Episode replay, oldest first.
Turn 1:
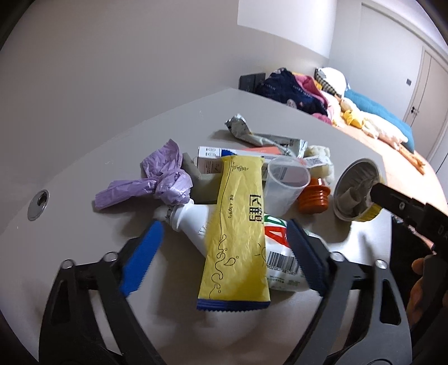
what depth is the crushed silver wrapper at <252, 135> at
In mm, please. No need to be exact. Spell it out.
two hundred seventy-five millimetres

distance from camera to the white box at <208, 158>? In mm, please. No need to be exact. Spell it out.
one hundred eighty-eight millimetres

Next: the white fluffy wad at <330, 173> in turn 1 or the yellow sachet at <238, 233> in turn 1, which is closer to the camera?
the yellow sachet

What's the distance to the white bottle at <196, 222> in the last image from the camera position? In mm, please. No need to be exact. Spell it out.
one hundred thirty-seven millimetres

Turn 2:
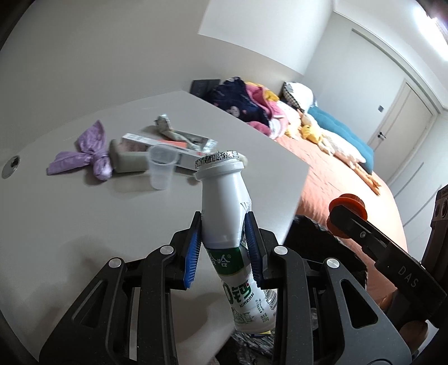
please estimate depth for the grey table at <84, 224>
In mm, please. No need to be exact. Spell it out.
one hundred sixty-three millimetres

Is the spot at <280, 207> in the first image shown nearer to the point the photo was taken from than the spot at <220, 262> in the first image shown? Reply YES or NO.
NO

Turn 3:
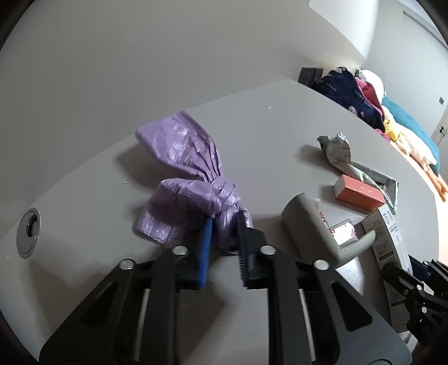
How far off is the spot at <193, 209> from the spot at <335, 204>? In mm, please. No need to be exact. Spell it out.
one hundred thirty-eight millimetres

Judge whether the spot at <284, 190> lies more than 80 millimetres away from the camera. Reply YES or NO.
YES

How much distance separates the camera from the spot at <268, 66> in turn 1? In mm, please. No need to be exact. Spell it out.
six hundred fourteen millimetres

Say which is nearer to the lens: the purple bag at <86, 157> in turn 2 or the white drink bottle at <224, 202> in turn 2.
the white drink bottle

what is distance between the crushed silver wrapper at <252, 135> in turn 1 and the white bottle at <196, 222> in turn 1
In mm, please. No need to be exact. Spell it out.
one hundred eighty-seven millimetres

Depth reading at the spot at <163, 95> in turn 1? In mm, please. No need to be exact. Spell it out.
three hundred thirty-one millimetres

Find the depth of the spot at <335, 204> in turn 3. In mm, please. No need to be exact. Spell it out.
one hundred forty-eight millimetres

